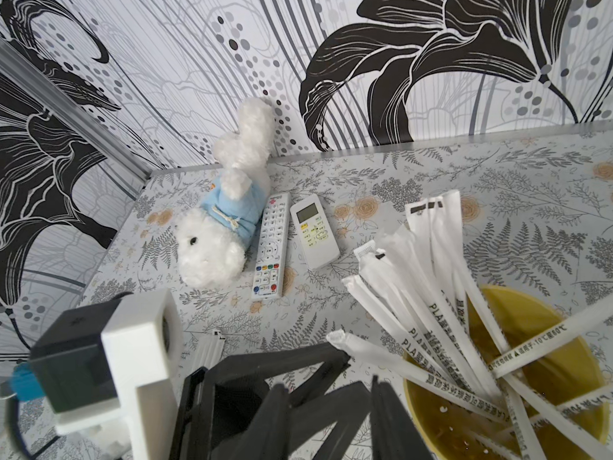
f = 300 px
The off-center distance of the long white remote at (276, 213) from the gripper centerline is 3.8 in to the left.
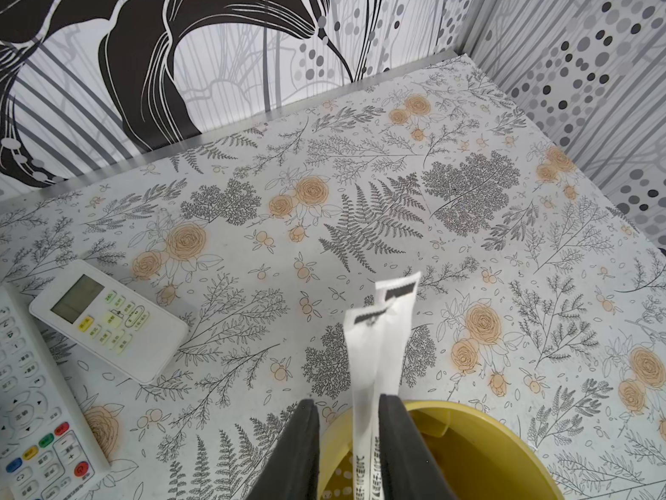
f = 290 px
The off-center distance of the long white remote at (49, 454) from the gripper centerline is 8.5 in to the left.
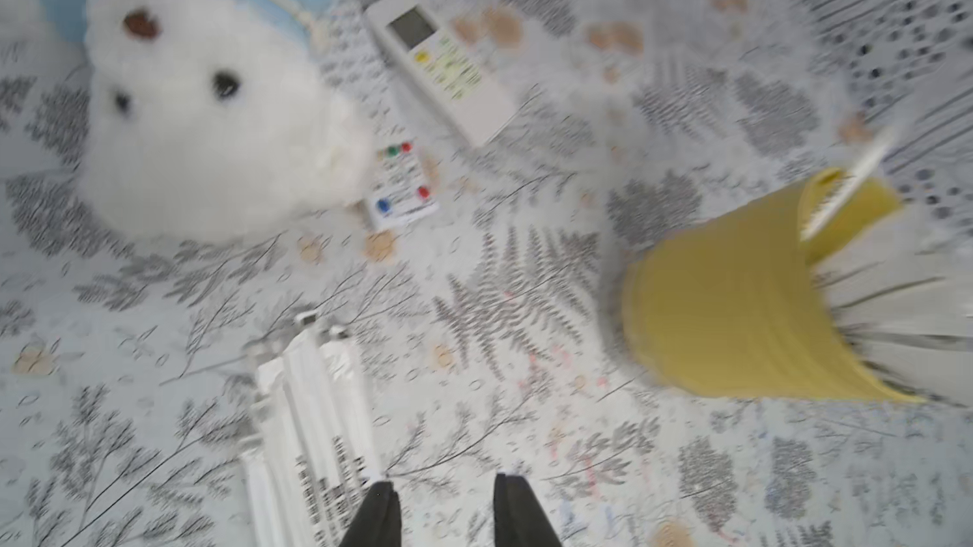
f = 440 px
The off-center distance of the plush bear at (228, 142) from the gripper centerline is 3.8 in to the left.
